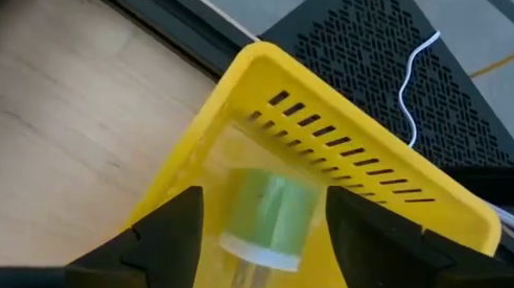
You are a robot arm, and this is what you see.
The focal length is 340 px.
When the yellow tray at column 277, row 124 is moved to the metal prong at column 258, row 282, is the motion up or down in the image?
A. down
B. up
A
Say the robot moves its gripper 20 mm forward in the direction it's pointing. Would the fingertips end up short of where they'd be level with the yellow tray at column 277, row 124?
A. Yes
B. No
A
